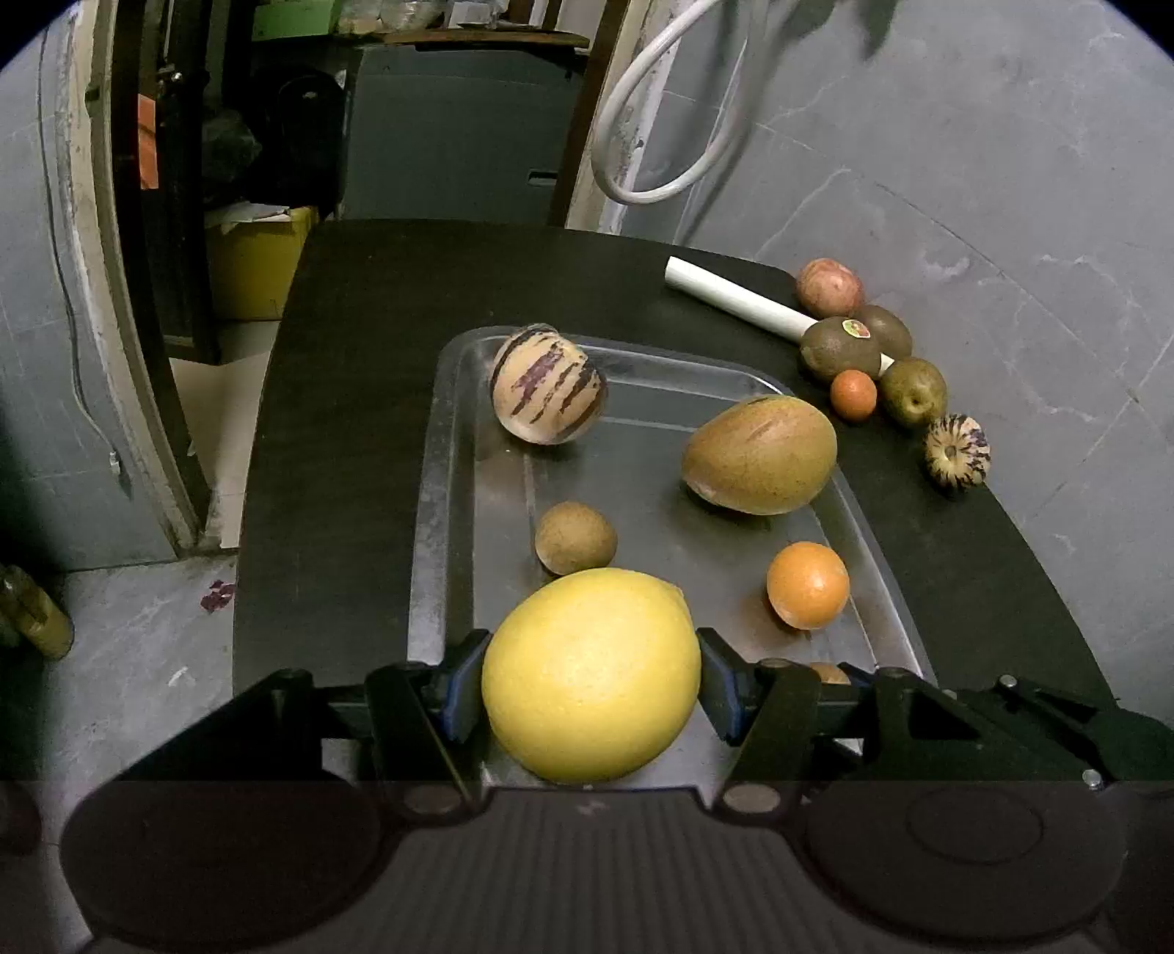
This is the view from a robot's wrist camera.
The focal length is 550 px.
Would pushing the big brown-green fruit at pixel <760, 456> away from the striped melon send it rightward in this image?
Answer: Yes.
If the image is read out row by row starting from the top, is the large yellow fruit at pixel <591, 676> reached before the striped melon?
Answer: No.
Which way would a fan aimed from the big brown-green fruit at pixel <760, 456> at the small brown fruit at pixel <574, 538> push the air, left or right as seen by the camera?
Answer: Left.
